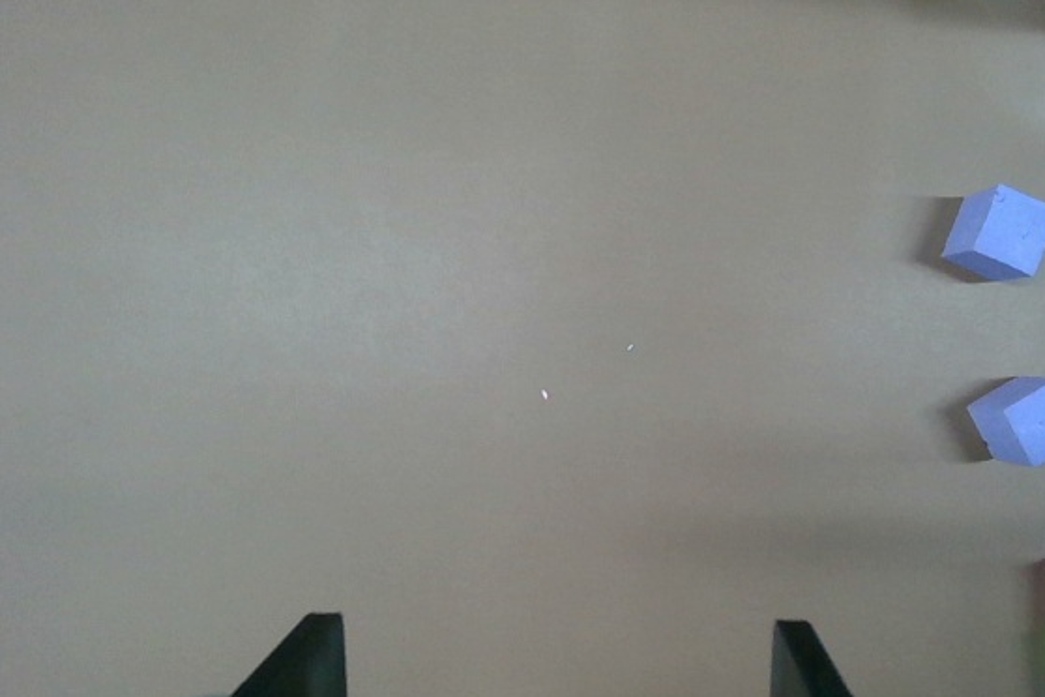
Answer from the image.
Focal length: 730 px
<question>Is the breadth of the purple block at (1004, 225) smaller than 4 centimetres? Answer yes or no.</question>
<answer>no</answer>
